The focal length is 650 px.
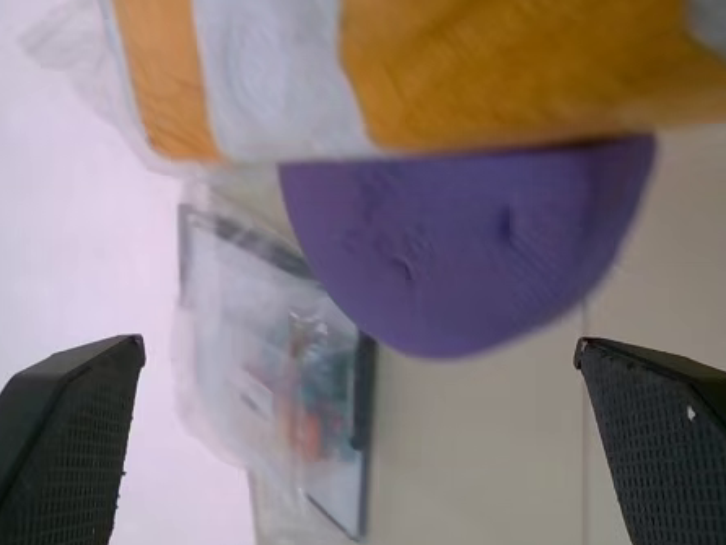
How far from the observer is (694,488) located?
0.078 m

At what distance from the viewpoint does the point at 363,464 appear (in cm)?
46.8

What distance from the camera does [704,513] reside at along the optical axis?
7.6 cm

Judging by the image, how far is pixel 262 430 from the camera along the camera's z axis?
469mm

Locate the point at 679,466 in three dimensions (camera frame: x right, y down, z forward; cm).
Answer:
(3.8, 2.4, 8.1)

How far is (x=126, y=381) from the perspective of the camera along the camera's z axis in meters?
0.089

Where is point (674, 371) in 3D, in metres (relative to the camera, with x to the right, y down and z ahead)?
(0.040, 0.013, 0.085)

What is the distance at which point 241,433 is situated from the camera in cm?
49.5

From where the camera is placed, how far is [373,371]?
1.455ft

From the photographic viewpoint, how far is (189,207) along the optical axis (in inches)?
23.90

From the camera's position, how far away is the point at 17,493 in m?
0.058

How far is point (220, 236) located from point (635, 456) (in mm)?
501

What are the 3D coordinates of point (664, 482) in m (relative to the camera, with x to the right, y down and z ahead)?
(0.038, 0.027, 0.084)
